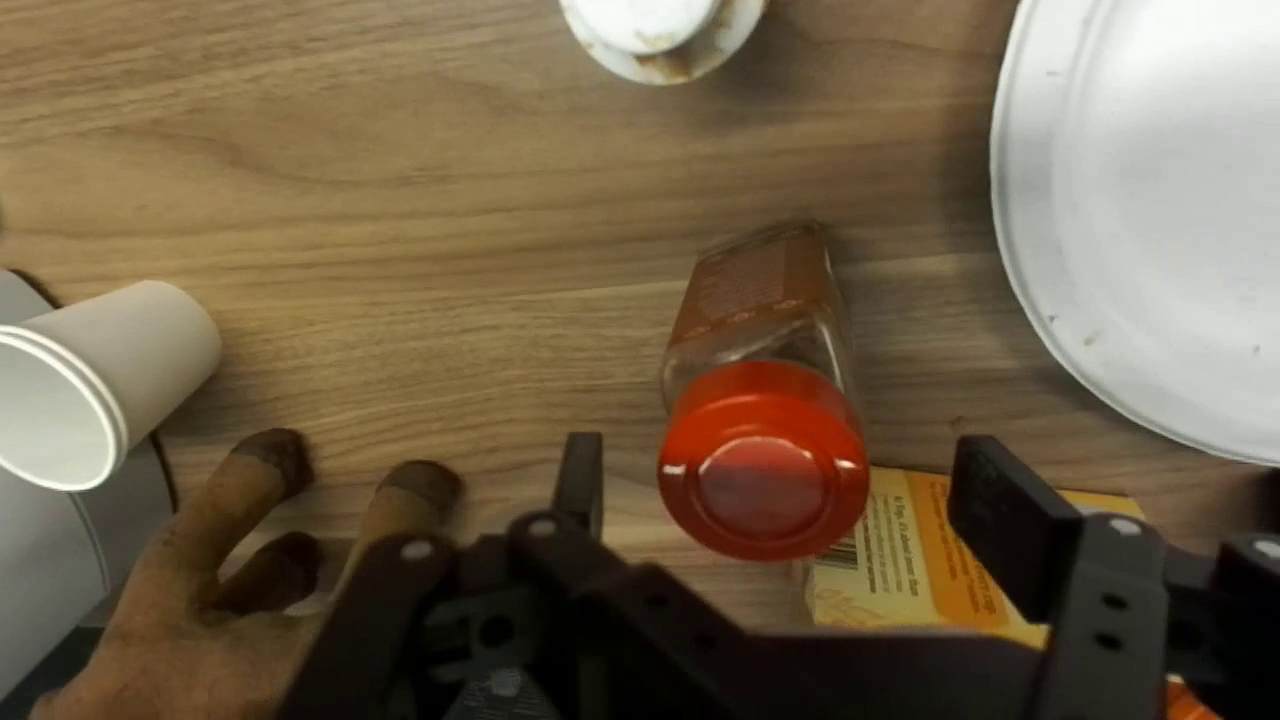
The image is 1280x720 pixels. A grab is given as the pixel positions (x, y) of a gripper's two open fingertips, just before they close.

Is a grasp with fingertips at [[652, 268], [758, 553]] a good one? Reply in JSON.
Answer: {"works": true}

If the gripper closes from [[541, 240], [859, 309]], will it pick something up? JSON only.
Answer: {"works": false, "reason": "slips"}

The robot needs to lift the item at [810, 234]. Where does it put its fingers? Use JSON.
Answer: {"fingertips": [[619, 397], [913, 427]]}

